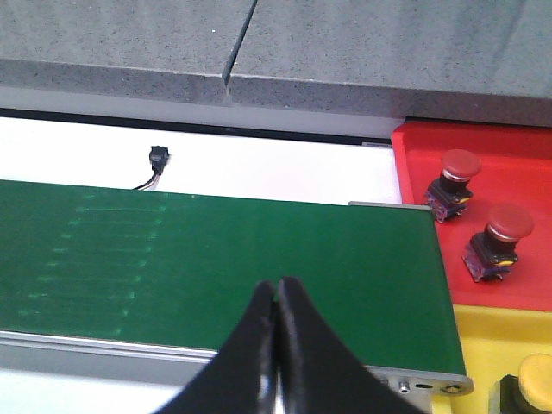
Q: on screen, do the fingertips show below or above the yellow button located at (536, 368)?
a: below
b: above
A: b
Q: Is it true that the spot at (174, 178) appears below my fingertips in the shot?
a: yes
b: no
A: b
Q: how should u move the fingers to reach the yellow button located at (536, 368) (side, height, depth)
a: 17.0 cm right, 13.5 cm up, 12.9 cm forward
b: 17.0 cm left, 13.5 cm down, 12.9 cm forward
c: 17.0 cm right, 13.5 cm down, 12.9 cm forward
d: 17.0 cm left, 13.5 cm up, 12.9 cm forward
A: c
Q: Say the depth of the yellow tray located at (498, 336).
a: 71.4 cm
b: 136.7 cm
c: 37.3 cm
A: c
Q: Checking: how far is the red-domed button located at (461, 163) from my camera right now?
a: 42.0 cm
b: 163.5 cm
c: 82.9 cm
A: a
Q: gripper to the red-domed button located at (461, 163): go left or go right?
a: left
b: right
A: b
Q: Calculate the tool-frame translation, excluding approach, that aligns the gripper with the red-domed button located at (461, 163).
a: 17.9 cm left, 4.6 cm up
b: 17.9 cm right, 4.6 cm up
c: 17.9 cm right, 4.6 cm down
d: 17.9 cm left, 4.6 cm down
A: c
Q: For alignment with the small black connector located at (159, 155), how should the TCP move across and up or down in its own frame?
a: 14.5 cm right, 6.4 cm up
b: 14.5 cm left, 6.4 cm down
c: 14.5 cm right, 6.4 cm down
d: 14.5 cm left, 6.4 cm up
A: b
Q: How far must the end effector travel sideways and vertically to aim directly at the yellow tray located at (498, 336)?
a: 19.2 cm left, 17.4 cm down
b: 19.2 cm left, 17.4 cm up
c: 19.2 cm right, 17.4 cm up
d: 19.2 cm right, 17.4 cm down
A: d
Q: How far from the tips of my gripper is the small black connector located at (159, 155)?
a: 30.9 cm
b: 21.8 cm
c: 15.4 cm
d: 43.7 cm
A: d
